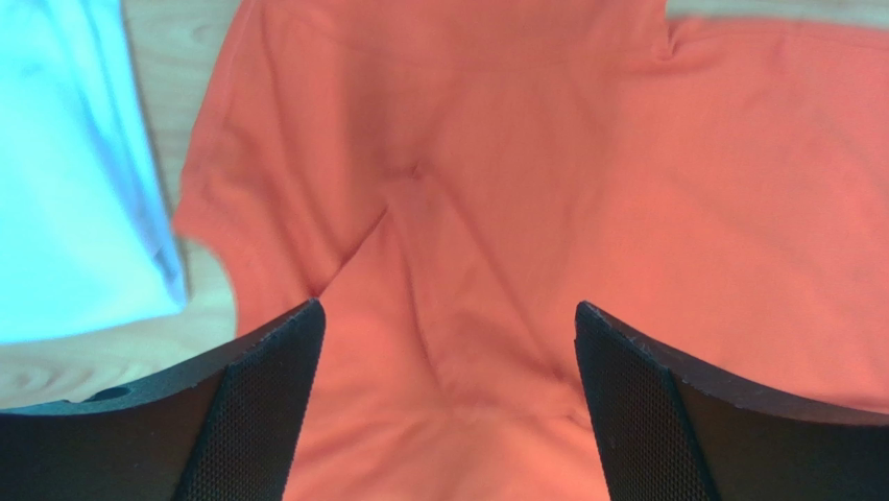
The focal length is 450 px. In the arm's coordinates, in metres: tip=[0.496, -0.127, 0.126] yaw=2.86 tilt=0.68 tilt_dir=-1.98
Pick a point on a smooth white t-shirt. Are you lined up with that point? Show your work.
Smooth white t-shirt: pixel (74, 188)
Where the gripper would land if it went straight down: (429, 245)
Error right in the image ≈ -0.173 m
Error up in the image ≈ 0.034 m
Image right, in the arm's axes = (cos(yaw), sin(yaw)) = (cos(2.86), sin(2.86)) = (-0.961, 0.278)
Image up, in the arm's axes = (-sin(yaw), cos(yaw)) = (-0.278, -0.961)
Move = error right · image right + error up · image up = -0.173 · (-0.961, 0.278) + 0.034 · (-0.278, -0.961) = (0.157, -0.081) m
Target = tip + move = (0.496, -0.127) + (0.157, -0.081) = (0.653, -0.208) m
Length of the move = √(0.157² + (-0.081)²) = 0.177 m
Lined up (within 0.02 m)? 0.177 ≥ 0.02, so no
